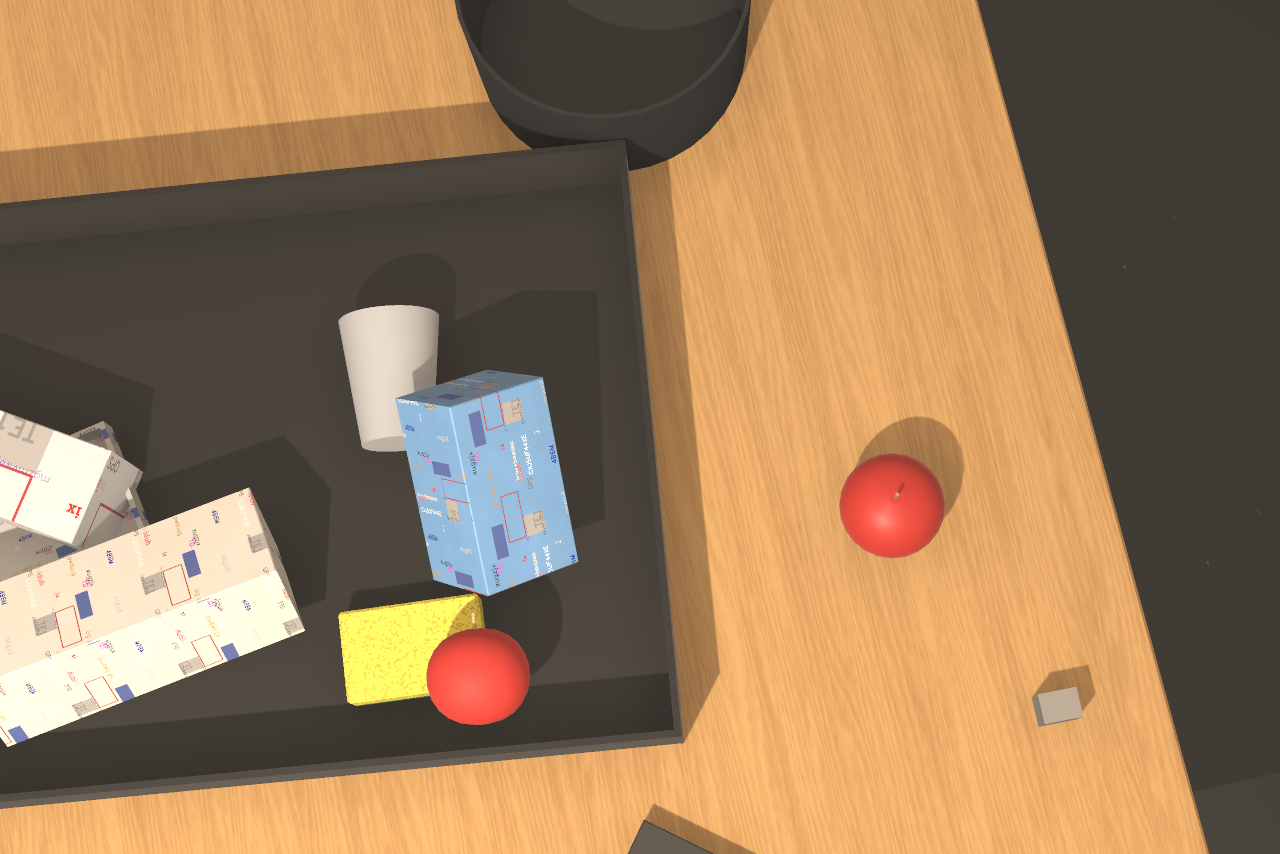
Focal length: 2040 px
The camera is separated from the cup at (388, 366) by 1.4 metres.
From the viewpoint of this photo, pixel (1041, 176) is 2.4 metres away.
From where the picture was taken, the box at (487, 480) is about 1.3 metres away.
